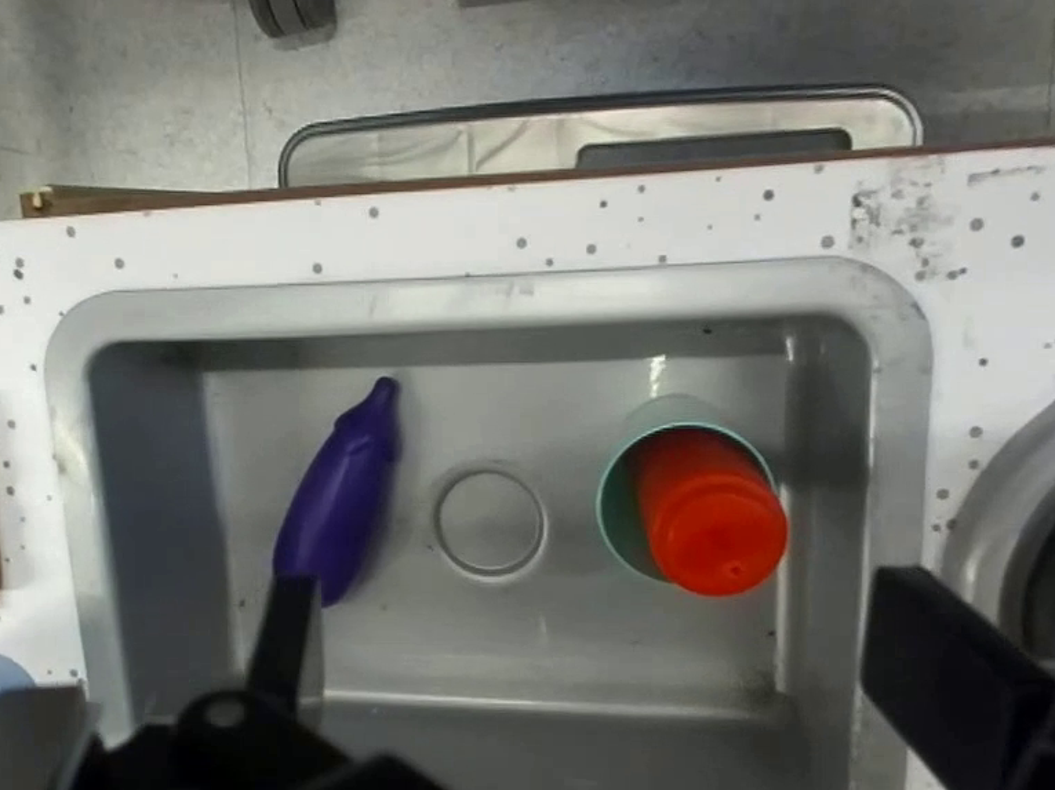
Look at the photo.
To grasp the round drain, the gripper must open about 4.1 cm.
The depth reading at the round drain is 37.0 cm.
